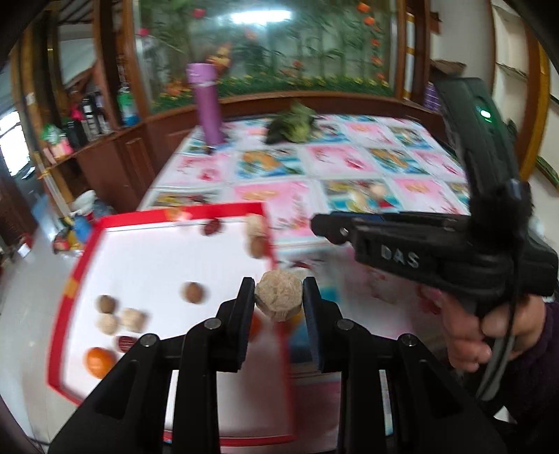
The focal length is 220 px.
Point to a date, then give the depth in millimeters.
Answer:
(211, 227), 260 millimeters

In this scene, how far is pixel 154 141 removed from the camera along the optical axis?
119.3 centimetres

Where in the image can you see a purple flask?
(207, 105)

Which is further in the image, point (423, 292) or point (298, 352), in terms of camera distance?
point (423, 292)

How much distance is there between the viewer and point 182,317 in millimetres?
183

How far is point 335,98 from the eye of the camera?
1128 millimetres

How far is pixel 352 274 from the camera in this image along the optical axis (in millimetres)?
221

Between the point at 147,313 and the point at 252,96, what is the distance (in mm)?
1284

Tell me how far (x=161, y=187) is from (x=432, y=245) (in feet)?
1.333

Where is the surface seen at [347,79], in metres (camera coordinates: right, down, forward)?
(0.473, -1.018, 1.128)

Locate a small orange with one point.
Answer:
(100, 361)

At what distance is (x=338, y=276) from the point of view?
22.0cm

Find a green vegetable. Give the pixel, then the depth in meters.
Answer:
(292,124), 0.432 meters

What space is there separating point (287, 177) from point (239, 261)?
18.9 centimetres

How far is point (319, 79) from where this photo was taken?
1.118 m

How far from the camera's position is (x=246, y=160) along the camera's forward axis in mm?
425

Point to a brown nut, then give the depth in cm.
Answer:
(191, 292), 18.3 cm

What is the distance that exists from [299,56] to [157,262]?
140.4 cm

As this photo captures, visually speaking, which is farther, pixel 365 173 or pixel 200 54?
pixel 200 54

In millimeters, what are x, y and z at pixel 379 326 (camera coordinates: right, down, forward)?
(99, 92, 175)

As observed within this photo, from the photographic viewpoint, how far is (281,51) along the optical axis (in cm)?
98.1

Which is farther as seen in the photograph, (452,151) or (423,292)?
(452,151)

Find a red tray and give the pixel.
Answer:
[87,251]
